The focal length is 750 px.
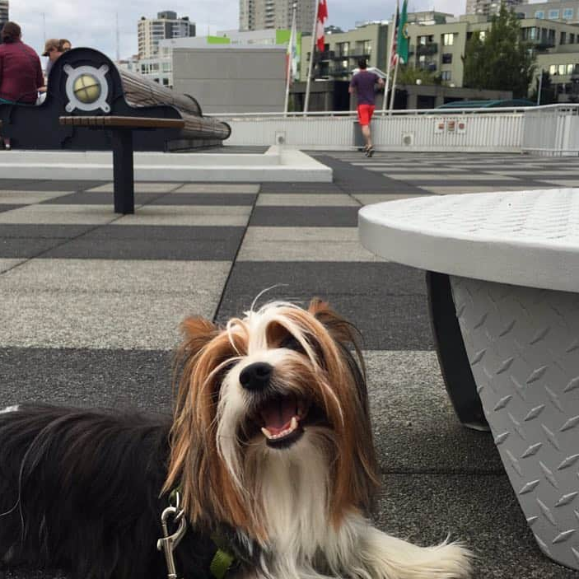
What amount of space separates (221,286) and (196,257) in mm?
1200

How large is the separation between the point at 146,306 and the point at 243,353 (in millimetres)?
3314

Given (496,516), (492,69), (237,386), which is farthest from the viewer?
(492,69)

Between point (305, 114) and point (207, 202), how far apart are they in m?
22.2

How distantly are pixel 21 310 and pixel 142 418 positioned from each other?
2.86m

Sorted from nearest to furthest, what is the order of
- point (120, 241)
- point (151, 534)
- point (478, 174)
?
1. point (151, 534)
2. point (120, 241)
3. point (478, 174)

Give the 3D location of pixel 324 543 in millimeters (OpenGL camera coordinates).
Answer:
(90, -642, -1893)

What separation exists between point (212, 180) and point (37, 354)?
33.8 feet

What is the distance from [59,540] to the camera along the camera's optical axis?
79.6 inches

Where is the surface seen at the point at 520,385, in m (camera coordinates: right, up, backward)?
(0.63, -0.26, -2.03)

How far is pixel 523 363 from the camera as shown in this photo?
2006mm

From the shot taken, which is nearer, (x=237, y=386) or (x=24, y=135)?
(x=237, y=386)

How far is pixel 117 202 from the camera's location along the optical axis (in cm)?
938

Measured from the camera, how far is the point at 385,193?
39.5ft

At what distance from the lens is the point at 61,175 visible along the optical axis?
46.5 ft

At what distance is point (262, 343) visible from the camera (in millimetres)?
1621

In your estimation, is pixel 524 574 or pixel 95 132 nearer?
pixel 524 574

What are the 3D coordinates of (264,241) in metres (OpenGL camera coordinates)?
(-0.24, 0.47, -7.35)

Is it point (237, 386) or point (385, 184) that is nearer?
point (237, 386)

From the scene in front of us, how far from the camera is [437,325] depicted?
9.36 feet

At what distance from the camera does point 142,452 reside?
77.4 inches

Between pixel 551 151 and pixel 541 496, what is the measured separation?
25625 millimetres

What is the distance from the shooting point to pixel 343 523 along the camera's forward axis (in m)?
1.88
